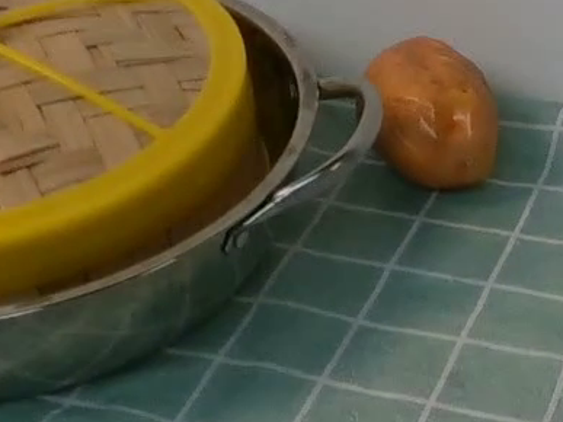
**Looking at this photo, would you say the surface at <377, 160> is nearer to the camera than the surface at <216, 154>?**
no

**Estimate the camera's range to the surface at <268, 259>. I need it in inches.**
It's about 24.1in away.

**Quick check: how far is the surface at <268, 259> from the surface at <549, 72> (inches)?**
About 7.1in apart.

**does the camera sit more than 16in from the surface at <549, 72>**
yes

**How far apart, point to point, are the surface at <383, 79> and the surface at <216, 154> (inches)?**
They're about 4.7in apart.

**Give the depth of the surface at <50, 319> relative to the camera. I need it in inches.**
It's roughly 19.6in from the lens.

